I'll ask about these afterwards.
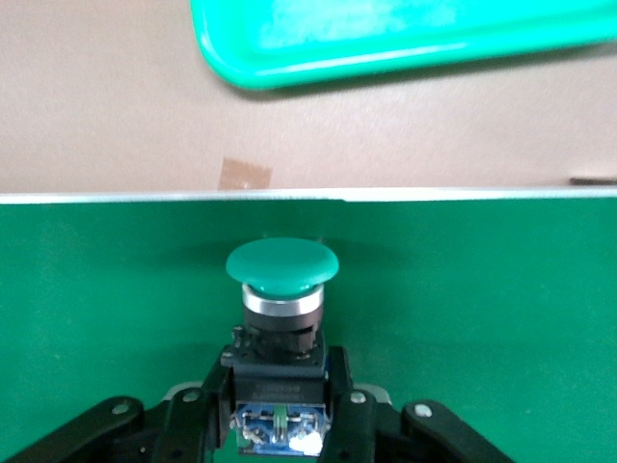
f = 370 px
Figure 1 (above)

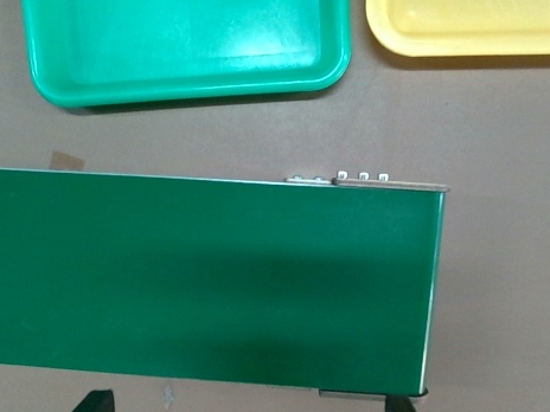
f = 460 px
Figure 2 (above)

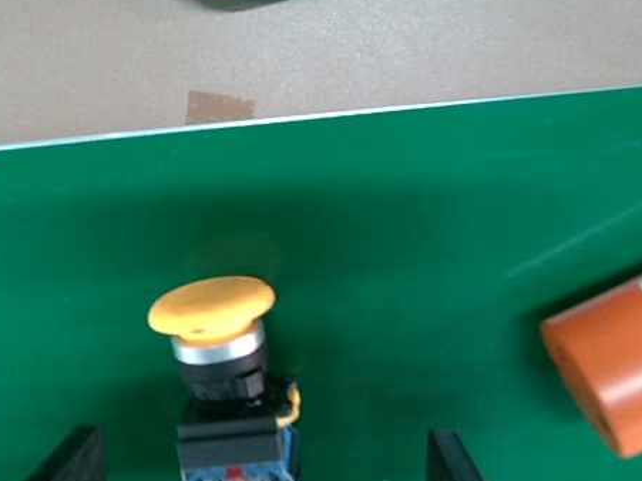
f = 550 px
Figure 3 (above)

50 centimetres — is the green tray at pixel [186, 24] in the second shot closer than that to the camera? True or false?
true
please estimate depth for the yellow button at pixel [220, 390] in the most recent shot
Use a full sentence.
The camera is separated from the yellow button at pixel [220, 390] in the most recent shot by 16.5 centimetres.
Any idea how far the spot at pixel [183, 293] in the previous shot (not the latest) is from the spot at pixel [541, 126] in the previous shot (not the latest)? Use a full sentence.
The distance separating the spot at pixel [183, 293] in the previous shot (not the latest) and the spot at pixel [541, 126] in the previous shot (not the latest) is roughly 31.2 centimetres.
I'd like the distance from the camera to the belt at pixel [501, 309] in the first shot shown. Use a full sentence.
The estimated depth of the belt at pixel [501, 309] in the first shot shown from the camera is 15.6 centimetres.
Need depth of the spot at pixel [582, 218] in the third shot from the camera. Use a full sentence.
The scene depth at the spot at pixel [582, 218] in the third shot is 17.7 centimetres.
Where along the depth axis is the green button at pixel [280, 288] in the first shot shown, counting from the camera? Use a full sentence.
In camera coordinates, the green button at pixel [280, 288] in the first shot shown has a depth of 12.6 centimetres.
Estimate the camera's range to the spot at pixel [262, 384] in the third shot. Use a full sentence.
The distance from the camera to the spot at pixel [262, 384] in the third shot is 17.2 centimetres.
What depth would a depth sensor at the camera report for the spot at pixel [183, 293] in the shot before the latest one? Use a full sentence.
The camera is separated from the spot at pixel [183, 293] in the shot before the latest one by 32.8 centimetres.
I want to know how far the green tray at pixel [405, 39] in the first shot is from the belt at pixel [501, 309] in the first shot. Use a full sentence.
Going straight from the green tray at pixel [405, 39] in the first shot to the belt at pixel [501, 309] in the first shot covers 14.3 centimetres.
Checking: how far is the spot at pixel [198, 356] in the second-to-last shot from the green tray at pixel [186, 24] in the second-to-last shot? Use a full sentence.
From the spot at pixel [198, 356] in the second-to-last shot to the green tray at pixel [186, 24] in the second-to-last shot it is 26.4 centimetres.
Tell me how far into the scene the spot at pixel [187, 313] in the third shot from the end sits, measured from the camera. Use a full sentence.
From the lens, the spot at pixel [187, 313] in the third shot from the end is about 16.0 centimetres away.
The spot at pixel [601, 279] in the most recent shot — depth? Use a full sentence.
Along the camera's viewing axis, the spot at pixel [601, 279] in the most recent shot is 18.2 centimetres out.
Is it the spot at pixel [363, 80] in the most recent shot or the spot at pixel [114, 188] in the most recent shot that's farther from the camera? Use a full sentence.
Between the spot at pixel [363, 80] in the most recent shot and the spot at pixel [114, 188] in the most recent shot, the one lying at greater depth is the spot at pixel [363, 80] in the most recent shot.
